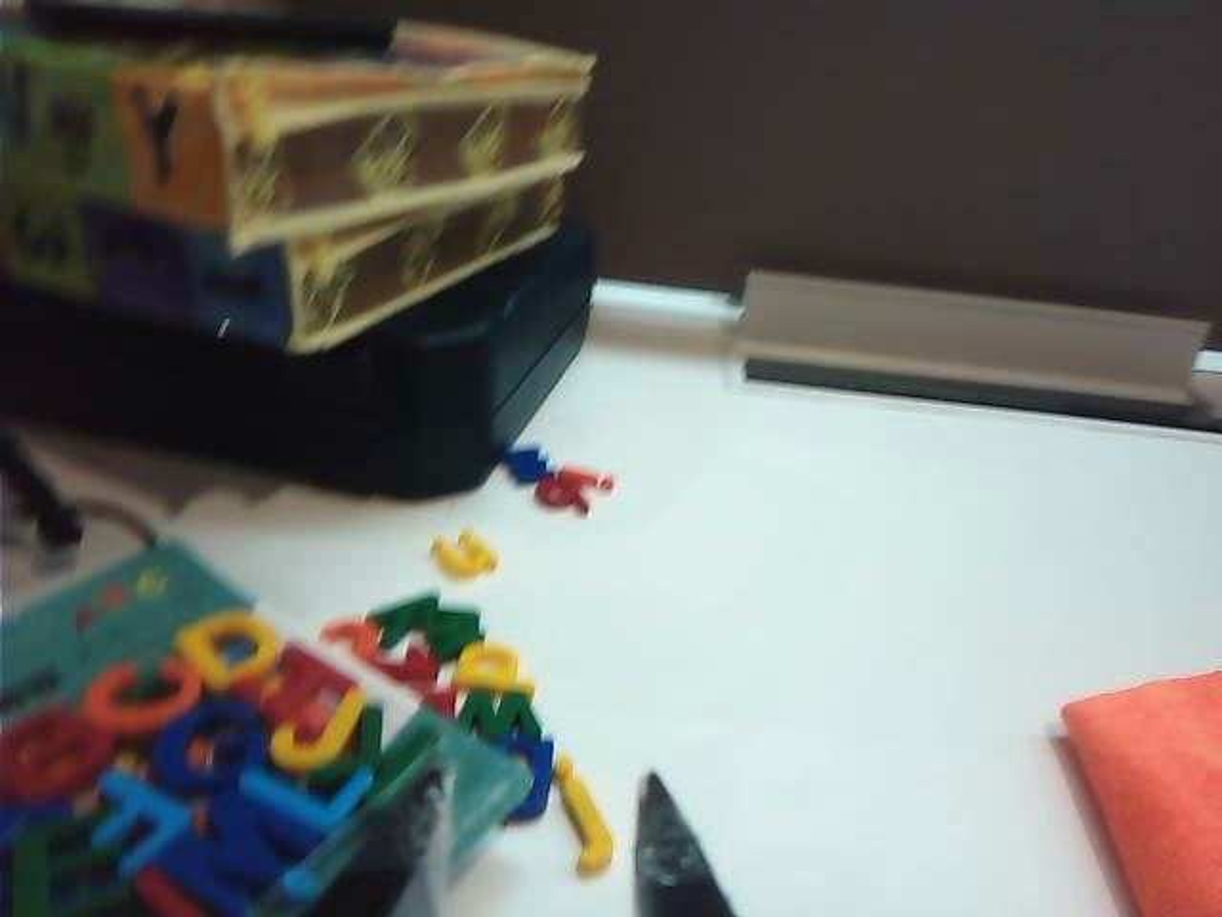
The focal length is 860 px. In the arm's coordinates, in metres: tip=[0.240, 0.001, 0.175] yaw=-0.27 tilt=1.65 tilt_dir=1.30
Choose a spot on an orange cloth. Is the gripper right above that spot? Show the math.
Orange cloth: pixel (1148, 744)
Where the gripper would land: below the image
Gap right in the image ≈ 0.203 m
Gap up in the image ≈ 0.171 m
Image right, in the arm's axes = (cos(yaw), sin(yaw)) = (cos(-0.27), sin(-0.27)) = (0.964, -0.267)
Image up, in the arm's axes = (-sin(yaw), cos(yaw)) = (0.267, 0.964)
Move = gap right × image right + gap up × image up = 0.203 × (0.964, -0.267) + 0.171 × (0.267, 0.964) = (0.241, 0.111) m
Goal = tip + move = (0.240, 0.001) + (0.241, 0.111) = (0.481, 0.112) m
Distance to move = √(0.241² + 0.111²) = 0.265 m
Lined up (within 0.02 m)? 0.265 ≥ 0.02, so no
